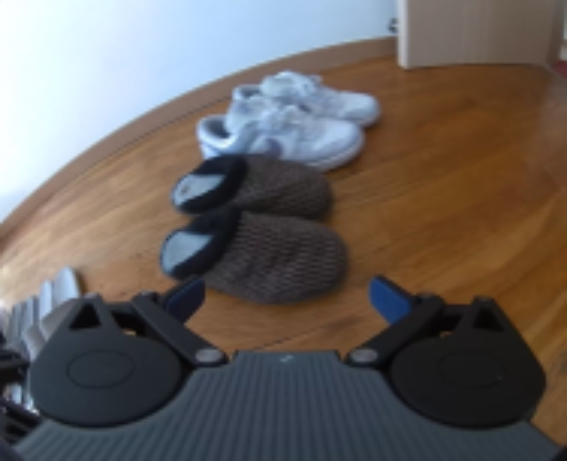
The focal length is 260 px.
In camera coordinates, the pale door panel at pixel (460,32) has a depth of 385mm.
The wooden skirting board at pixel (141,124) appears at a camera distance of 512mm.
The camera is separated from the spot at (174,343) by 63mm.
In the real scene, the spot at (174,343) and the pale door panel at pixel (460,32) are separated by 729mm, point to point.
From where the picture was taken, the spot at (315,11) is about 422mm away.
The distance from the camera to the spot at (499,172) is 301mm.
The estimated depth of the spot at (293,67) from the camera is 526mm.
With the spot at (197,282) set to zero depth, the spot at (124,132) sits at 393mm.
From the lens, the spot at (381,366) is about 57mm away.
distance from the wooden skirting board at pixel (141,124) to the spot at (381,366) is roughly 646mm
